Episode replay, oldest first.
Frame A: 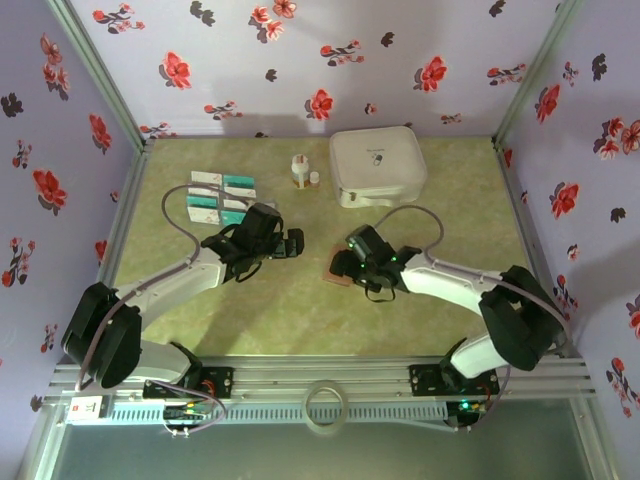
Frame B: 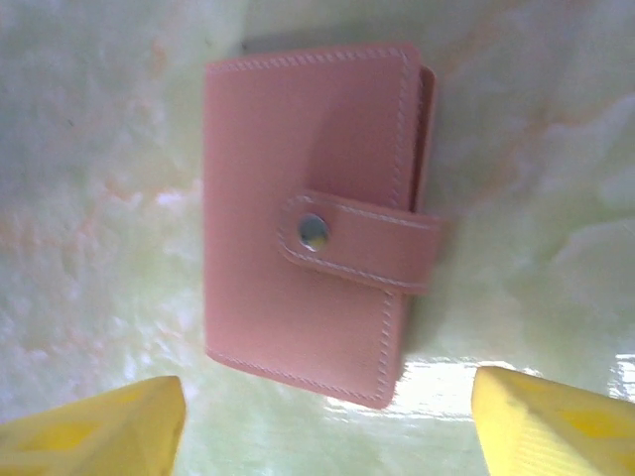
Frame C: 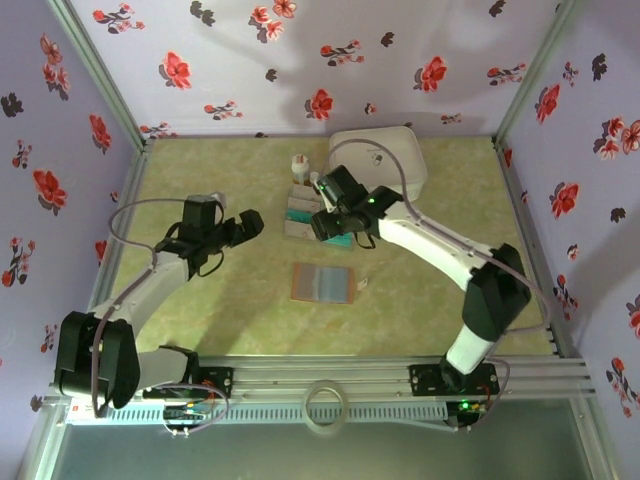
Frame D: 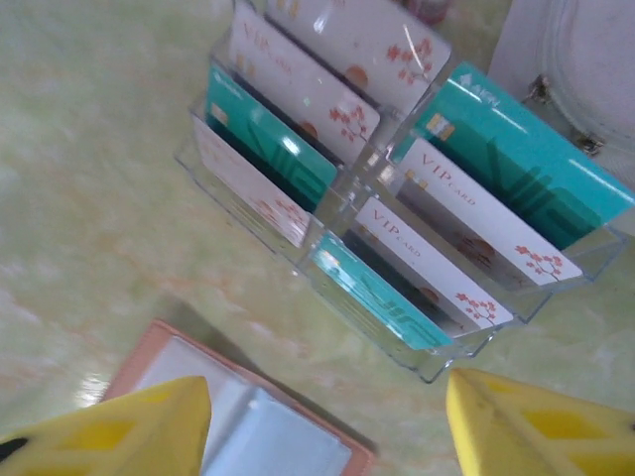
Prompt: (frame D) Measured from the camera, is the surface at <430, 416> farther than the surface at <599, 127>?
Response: yes

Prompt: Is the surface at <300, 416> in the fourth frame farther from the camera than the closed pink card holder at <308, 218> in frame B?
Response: yes

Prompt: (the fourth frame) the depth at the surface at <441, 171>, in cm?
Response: 16.5

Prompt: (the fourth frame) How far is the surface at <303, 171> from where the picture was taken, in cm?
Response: 20.0

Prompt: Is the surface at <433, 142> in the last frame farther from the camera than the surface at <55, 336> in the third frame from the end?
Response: no

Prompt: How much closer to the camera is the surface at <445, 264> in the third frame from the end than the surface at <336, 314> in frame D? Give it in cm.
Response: 12.9

